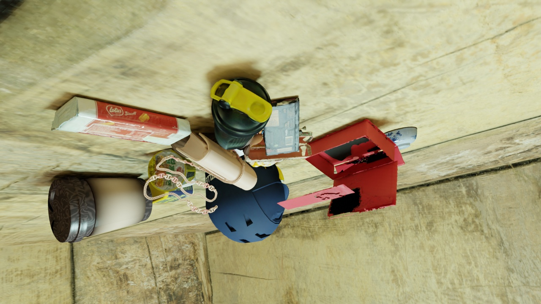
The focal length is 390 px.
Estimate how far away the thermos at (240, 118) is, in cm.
68.1
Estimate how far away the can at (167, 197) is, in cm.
120.1
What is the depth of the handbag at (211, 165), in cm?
83.2
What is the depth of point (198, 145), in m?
0.88
